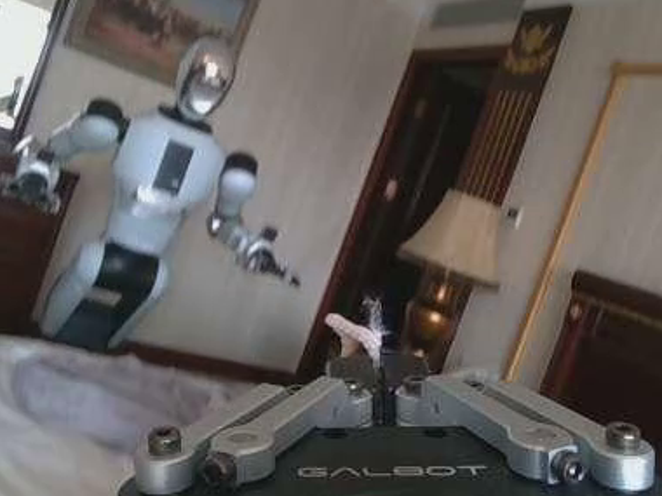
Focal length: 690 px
### More than 500 cm between the camera and point column 110, row 284? True or false?
False

### I'd like to know the distance between point column 392, row 291 and point column 270, row 310.
70 cm

### Farther one, point column 631, row 58 or point column 392, row 291?
Point column 392, row 291

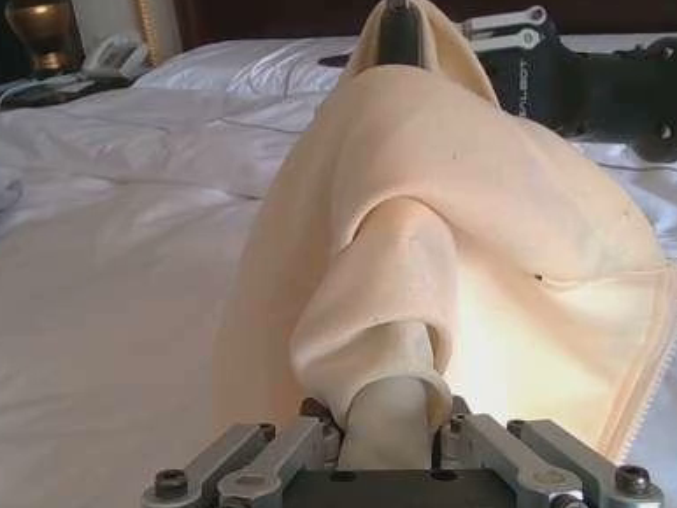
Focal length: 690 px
### More than 90 cm between the camera and point column 135, row 112? True or false?
True

### I'd like to know the distance between point column 135, row 112 and point column 32, row 302.
80 cm

### Farther one, point column 0, row 198 or point column 130, row 442?
Point column 0, row 198

